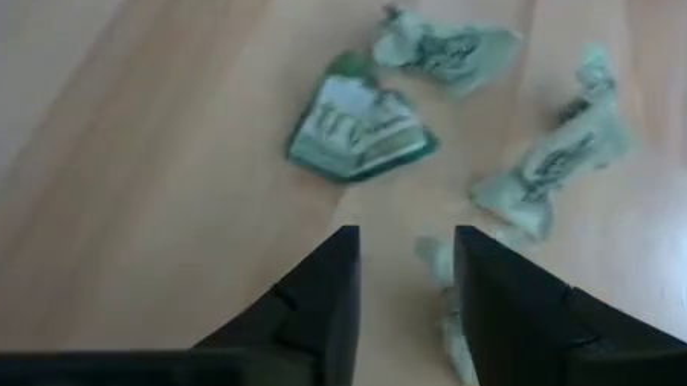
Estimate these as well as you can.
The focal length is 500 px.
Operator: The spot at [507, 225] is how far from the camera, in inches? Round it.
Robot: 6
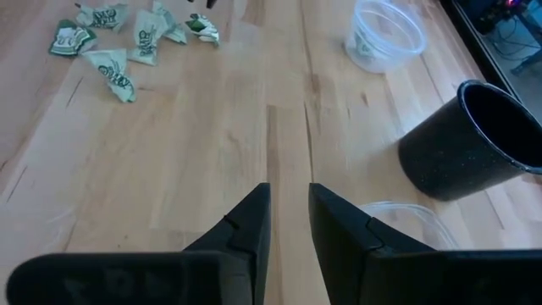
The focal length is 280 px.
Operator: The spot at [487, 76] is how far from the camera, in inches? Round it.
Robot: 19
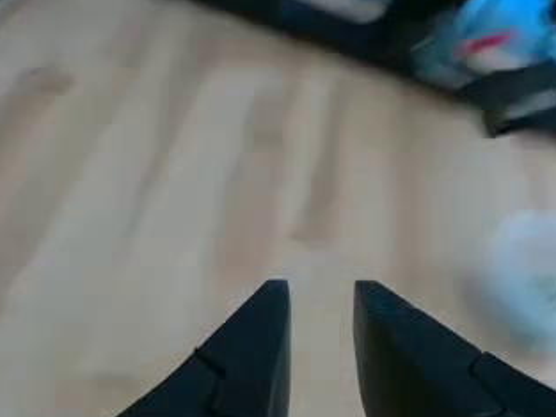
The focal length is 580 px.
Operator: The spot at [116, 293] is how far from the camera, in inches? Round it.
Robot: 13
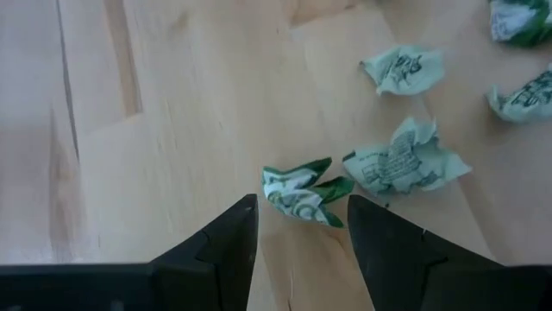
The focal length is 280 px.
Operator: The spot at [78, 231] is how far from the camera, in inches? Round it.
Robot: 6
